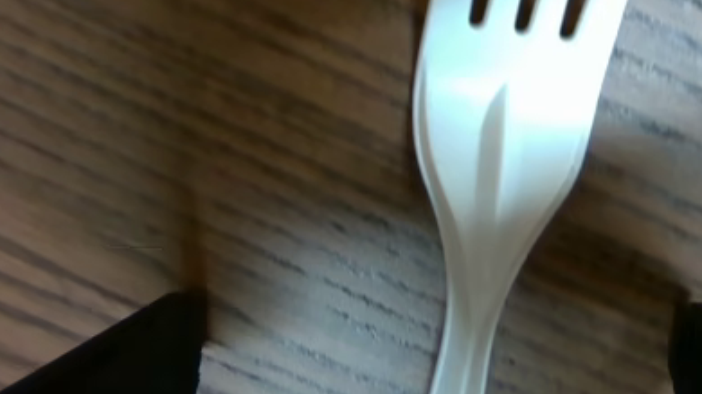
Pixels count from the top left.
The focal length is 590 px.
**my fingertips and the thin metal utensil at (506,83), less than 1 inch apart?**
No

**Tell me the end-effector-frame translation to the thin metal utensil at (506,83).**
1.1 cm to the right, 3.8 cm up and 1.0 cm forward

